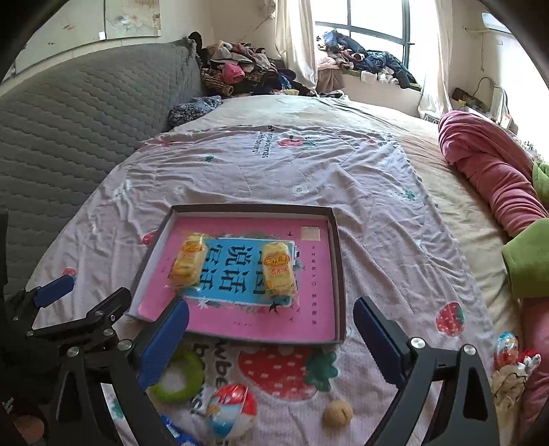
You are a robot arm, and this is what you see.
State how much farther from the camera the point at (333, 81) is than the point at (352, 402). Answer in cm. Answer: 162.3
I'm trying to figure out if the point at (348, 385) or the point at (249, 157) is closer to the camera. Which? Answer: point at (348, 385)
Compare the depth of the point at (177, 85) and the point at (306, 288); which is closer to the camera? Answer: point at (306, 288)
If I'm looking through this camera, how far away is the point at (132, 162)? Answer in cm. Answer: 57.5
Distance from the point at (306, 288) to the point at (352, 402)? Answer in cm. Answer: 16.7
